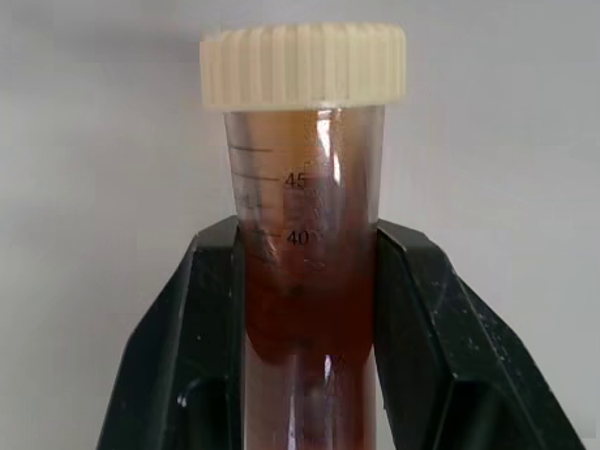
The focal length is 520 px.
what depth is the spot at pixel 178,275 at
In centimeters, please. It's roughly 7.6 centimeters from the lens.
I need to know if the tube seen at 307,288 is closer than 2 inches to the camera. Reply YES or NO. NO
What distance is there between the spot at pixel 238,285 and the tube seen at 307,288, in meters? I get 0.013 meters.
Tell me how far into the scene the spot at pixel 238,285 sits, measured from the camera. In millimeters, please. Estimated at 75 millimeters.
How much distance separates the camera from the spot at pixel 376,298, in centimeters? It's 8.9 centimeters away.
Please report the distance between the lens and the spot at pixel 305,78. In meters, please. Around 0.073 meters.
